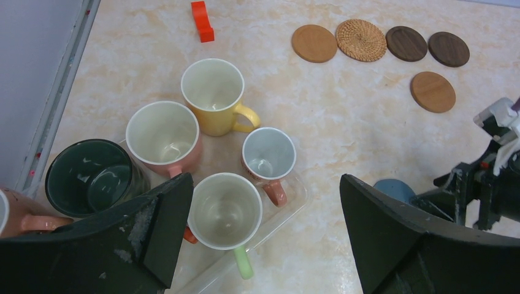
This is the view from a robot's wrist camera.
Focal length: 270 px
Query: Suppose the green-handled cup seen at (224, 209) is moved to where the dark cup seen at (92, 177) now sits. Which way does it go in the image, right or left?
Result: left
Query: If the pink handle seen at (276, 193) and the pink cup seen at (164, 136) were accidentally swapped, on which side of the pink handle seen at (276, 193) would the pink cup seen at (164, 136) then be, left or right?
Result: right
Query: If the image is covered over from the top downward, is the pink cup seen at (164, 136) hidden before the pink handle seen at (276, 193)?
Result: yes
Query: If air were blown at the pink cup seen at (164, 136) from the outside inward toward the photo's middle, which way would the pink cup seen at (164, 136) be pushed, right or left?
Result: right
